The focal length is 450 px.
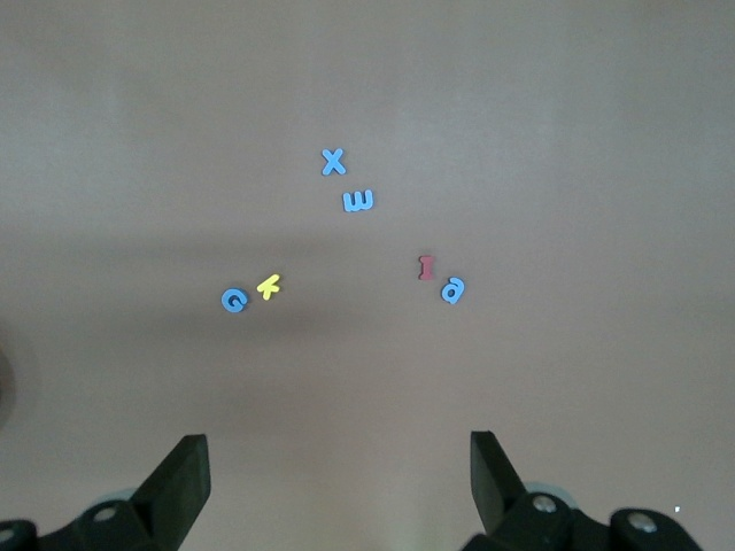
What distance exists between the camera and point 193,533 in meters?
0.661

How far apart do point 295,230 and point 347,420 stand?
27.7 centimetres

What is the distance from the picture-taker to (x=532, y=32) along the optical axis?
1.750 feet

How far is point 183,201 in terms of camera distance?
1.862ft

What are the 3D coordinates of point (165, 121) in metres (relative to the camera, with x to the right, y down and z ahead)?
(-0.253, -0.194, 0.548)

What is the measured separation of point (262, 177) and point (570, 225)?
0.403 m

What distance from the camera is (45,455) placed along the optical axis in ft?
2.078

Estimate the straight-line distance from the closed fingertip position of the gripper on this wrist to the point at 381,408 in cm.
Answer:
47.9

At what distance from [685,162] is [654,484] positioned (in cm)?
46.3

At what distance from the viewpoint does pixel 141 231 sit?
0.574 m

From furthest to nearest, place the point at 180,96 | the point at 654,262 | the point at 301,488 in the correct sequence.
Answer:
1. the point at 301,488
2. the point at 654,262
3. the point at 180,96

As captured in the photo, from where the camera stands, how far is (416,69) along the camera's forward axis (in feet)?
1.779

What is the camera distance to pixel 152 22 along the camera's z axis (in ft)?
1.728

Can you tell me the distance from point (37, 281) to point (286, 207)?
0.349m

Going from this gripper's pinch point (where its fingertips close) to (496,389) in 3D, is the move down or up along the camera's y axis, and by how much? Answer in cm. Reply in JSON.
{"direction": "down", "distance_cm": 9.8}

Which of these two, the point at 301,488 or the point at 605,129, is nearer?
the point at 605,129

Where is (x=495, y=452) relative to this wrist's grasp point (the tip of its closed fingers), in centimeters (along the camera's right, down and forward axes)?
(4.7, -0.9, -3.5)

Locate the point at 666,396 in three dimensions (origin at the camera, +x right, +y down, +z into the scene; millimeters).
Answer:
(421, 169, 625)

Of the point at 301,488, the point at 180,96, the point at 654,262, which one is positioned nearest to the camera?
the point at 180,96

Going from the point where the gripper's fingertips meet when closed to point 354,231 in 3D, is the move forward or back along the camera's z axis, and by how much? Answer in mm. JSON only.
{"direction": "forward", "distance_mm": 415}

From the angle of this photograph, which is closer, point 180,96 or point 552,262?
point 180,96

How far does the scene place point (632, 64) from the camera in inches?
21.25

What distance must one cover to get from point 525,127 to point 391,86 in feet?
0.577

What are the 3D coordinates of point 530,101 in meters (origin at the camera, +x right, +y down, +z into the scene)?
(0.199, -0.219, 0.549)

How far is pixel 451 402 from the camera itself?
0.625m

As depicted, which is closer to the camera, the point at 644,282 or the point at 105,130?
the point at 105,130

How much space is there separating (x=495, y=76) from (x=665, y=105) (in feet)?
0.712
